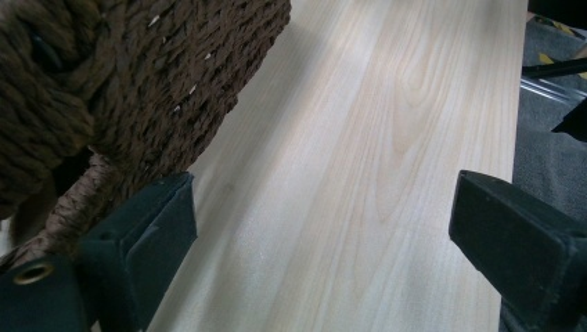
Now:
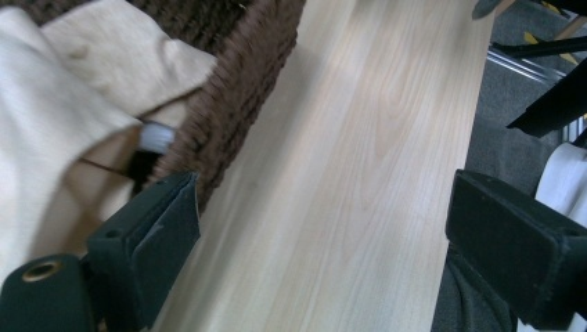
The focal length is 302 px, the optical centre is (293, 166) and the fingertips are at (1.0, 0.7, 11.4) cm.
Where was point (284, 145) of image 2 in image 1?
[272, 137]
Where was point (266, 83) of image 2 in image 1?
[248, 60]
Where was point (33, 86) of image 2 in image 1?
out of view
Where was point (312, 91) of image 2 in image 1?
[309, 74]
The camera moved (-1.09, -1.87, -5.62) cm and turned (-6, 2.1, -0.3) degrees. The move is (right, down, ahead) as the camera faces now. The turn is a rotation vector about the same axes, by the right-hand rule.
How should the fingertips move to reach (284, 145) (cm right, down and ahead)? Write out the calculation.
In image 1: (272, 137)
Lens distortion: small
Corrected for the turn = (272, 137) rotated by (6, -2.1, 0.3) degrees = (261, 104)
Disparity in y = 104 - 145 = -41 px
Pixels from centre = 104 - 166 = -62 px
Depth = (focal length * move down - pixels from centre * move ahead) / disparity = (302 * (-1.87) - (-62) * (-5.62)) / (-41) = (-564.74 - 348.44) / (-41) = -913.18 / (-41) = 22.3 cm
Right of the camera = (x - centre x) * depth / focal length = (284 - 293) * 22.3 / 302 = -0.7 cm
Down from the camera = (y - centre y) * depth / focal length = (145 - 166) * 22.3 / 302 = -1.6 cm
Offset = (right, down, depth) - fingertips = (-0.7, -1.6, 22.3) - (1.0, 0.7, 11.4) = (-1.7, -2.3, 10.9) cm
Between the fingers? no
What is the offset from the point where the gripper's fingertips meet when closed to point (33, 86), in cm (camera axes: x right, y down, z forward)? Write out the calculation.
In image 1: out of view, so can't triangulate
Estimated depth ~ 13.1 cm
Right of the camera = (x - centre x) * depth / focal length = (33 - 293) * 13.1 / 302 = -11.3 cm
Down from the camera = (y - centre y) * depth / focal length = (86 - 166) * 13.1 / 302 = -3.5 cm
Offset = (right, down, depth) - fingertips = (-11.3, -3.5, 13.1) - (1.0, 0.7, 11.4) = (-12.3, -4.2, 1.7) cm
Between the fingers? no
